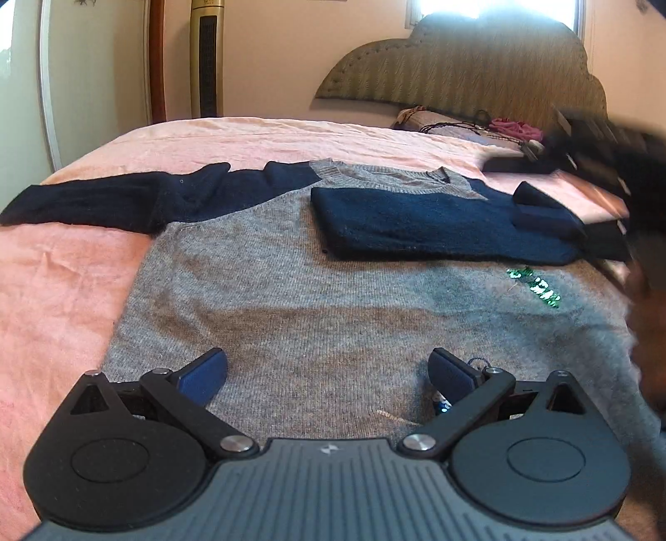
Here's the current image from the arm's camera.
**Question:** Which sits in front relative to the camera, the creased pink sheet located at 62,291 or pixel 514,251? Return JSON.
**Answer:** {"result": "creased pink sheet located at 62,291"}

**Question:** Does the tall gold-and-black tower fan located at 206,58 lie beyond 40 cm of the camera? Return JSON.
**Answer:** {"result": true}

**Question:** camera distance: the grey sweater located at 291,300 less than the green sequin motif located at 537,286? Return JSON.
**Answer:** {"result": true}

